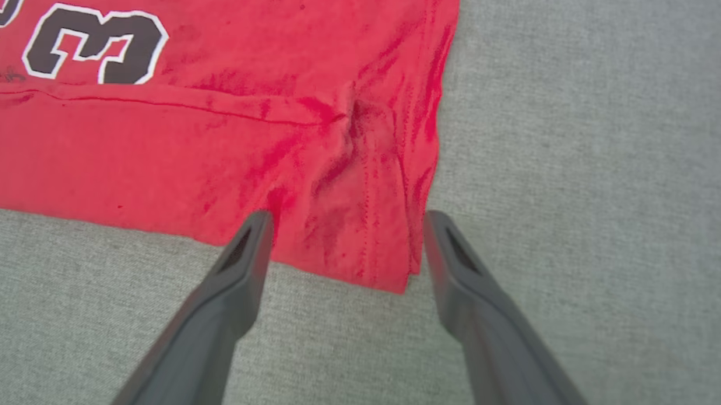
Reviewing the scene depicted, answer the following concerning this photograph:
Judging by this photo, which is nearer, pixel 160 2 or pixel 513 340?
pixel 513 340

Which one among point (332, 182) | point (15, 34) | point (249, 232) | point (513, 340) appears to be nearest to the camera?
point (513, 340)

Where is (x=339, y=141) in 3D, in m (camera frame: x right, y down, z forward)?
(-0.009, -0.025, 0.152)

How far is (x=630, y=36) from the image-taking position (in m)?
0.201

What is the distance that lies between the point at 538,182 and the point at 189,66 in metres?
0.174

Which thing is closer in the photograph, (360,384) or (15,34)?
(360,384)

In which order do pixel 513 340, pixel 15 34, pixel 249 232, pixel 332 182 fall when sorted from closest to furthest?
pixel 513 340 → pixel 249 232 → pixel 332 182 → pixel 15 34

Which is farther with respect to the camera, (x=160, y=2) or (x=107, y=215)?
(x=160, y=2)

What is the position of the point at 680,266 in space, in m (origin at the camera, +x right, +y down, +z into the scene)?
(0.141, 0.028, 0.170)

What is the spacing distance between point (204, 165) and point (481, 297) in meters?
0.127

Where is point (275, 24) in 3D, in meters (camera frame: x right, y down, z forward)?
(-0.044, -0.092, 0.192)

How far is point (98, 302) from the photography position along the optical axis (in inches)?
6.40

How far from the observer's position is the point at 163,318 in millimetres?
161

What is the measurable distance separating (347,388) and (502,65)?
16.8cm

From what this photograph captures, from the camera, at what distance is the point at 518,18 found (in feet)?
0.662

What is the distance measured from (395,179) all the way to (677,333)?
0.136m

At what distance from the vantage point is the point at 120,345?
0.160 metres

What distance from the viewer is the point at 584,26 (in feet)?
0.661

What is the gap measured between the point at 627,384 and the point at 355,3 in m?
0.213

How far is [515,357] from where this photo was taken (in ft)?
0.222

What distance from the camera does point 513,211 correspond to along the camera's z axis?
0.567 ft

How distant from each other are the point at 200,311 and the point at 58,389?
0.144 metres

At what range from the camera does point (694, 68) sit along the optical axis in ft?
0.646
